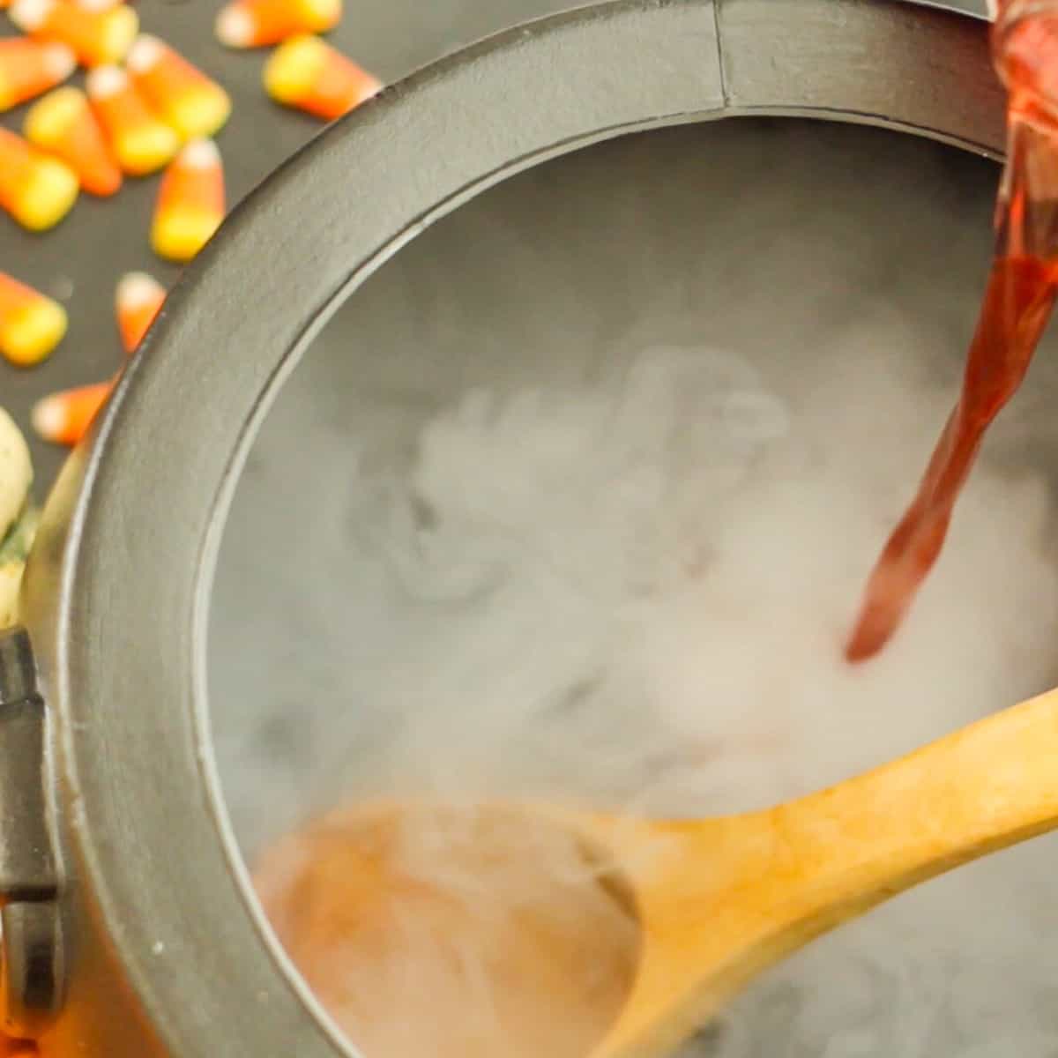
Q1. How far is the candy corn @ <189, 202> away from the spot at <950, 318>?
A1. 5.0 inches

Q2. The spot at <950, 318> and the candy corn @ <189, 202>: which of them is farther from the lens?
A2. the candy corn @ <189, 202>

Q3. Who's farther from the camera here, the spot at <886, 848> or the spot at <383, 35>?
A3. the spot at <383, 35>

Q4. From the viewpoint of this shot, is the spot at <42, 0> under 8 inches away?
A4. no

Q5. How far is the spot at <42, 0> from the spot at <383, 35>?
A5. 2.3 inches

